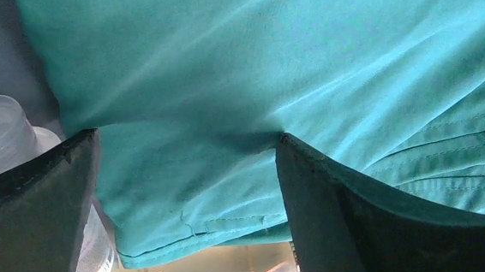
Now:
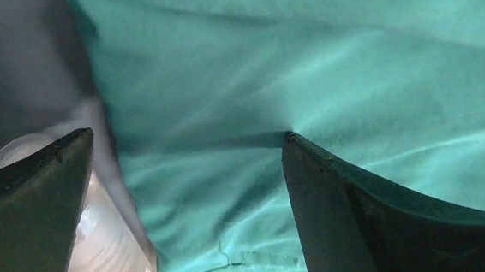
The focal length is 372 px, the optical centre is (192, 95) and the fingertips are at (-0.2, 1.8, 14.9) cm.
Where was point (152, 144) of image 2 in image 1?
[100, 104]
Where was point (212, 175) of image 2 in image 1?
[171, 143]
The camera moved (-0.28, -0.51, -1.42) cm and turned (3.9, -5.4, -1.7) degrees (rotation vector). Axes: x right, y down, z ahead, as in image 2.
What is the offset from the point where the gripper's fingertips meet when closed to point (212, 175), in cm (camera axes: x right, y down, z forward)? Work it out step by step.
Match in image 1: (171, 143)
Lens distortion: small
Corrected for the turn = (171, 143) rotated by (-3.9, 5.4, 1.7) degrees = (204, 169)
Disparity in x = 204 - 212 = -8 px, too small to triangulate
Estimated depth ≈ 16.5 cm
Right of the camera = (x - centre x) * depth / focal length = (212 - 192) * 16.5 / 372 = 0.9 cm
Down from the camera = (y - centre y) * depth / focal length = (175 - 95) * 16.5 / 372 = 3.5 cm
From the fingertips = (right, down, depth) - fingertips = (0.9, 3.5, 16.5) - (-0.2, 1.8, 14.9) = (1.1, 1.7, 1.6) cm
Between the fingers? no
